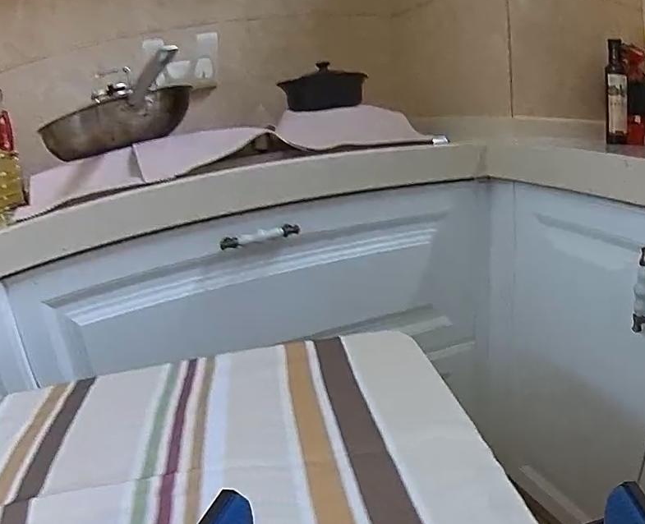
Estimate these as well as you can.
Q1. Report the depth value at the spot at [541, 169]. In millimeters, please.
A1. About 713 millimetres.

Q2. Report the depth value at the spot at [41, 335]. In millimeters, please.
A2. About 665 millimetres.

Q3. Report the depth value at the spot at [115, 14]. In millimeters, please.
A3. About 1078 millimetres.

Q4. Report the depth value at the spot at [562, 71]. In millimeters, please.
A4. About 942 millimetres.

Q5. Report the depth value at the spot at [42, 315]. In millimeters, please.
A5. About 661 millimetres.

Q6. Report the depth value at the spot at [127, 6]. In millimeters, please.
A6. About 1082 millimetres.

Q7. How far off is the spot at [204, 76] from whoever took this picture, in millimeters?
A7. About 1144 millimetres.

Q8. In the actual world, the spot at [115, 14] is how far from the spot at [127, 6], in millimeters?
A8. About 35 millimetres.

